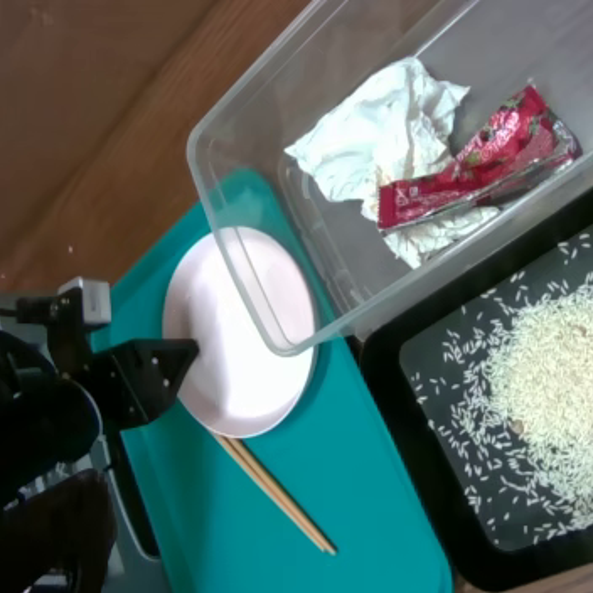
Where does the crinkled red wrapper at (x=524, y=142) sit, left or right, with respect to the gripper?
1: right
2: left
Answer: 1
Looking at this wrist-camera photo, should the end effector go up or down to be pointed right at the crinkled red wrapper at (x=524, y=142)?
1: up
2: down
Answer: 1
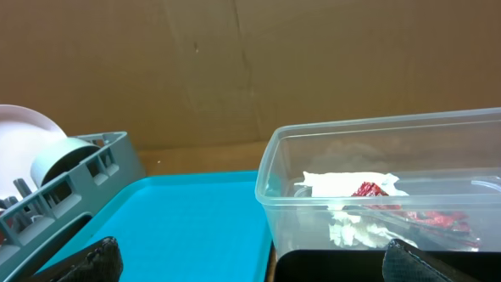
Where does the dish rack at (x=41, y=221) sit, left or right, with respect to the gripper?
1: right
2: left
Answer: 2
